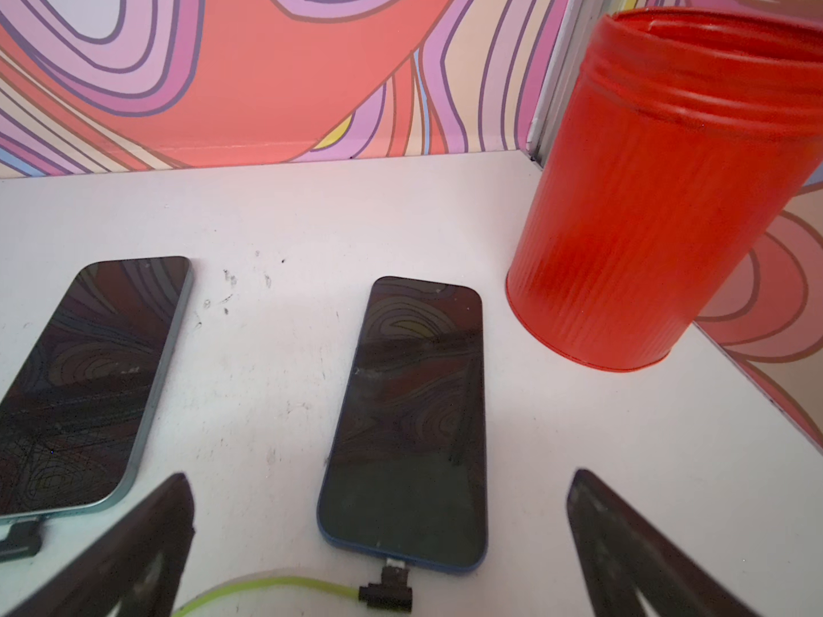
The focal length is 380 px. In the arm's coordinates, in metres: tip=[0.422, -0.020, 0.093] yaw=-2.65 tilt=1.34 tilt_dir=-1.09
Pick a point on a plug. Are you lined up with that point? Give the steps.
Plug: at (386, 587)
Where the gripper would land, going straight down: (372, 587)
Gap right in the image ≈ 0.005 m
Gap up in the image ≈ 0.001 m
Image right, in the arm's axes = (cos(yaw), sin(yaw)) = (cos(-2.65), sin(-2.65)) = (-0.882, -0.472)
Image up, in the arm's axes = (-sin(yaw), cos(yaw)) = (0.472, -0.882)
Move = gap right × image right + gap up × image up = 0.005 × (-0.882, -0.472) + 0.001 × (0.472, -0.882) = (-0.004, -0.003) m
Target = tip + move = (0.422, -0.020) + (-0.004, -0.003) = (0.418, -0.023) m
Length of the move = √((-0.004)² + (-0.003)²) = 0.005 m
Lined up (within 0.02 m)? 0.005 < 0.02, so yes
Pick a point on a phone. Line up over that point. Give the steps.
Phone: at (411, 407)
Where the gripper would land, going straight down: (372, 587)
Gap right in the image ≈ 0.017 m
Gap up in the image ≈ 0.069 m
Image right, in the arm's axes = (cos(yaw), sin(yaw)) = (cos(-2.65), sin(-2.65)) = (-0.882, -0.472)
Image up, in the arm's axes = (-sin(yaw), cos(yaw)) = (0.472, -0.882)
Move = gap right × image right + gap up × image up = 0.017 × (-0.882, -0.472) + 0.069 × (0.472, -0.882) = (0.018, -0.069) m
Target = tip + move = (0.422, -0.020) + (0.018, -0.069) = (0.440, -0.089) m
Length of the move = √(0.018² + (-0.069)²) = 0.071 m
Lined up before the move (within 0.02 m)? 0.071 ≥ 0.02, so no
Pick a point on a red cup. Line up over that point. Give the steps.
Red cup: at (685, 199)
Where the gripper would land, going straight down: (372, 587)
Gap right in the image ≈ 0.123 m
Gap up in the image ≈ 0.103 m
Image right, in the arm's axes = (cos(yaw), sin(yaw)) = (cos(-2.65), sin(-2.65)) = (-0.882, -0.472)
Image up, in the arm's axes = (-sin(yaw), cos(yaw)) = (0.472, -0.882)
Move = gap right × image right + gap up × image up = 0.123 × (-0.882, -0.472) + 0.103 × (0.472, -0.882) = (-0.060, -0.149) m
Target = tip + move = (0.422, -0.020) + (-0.060, -0.149) = (0.362, -0.169) m
Length of the move = √((-0.060)² + (-0.149)²) = 0.161 m
Lined up before the move (within 0.02 m)? 0.161 ≥ 0.02, so no
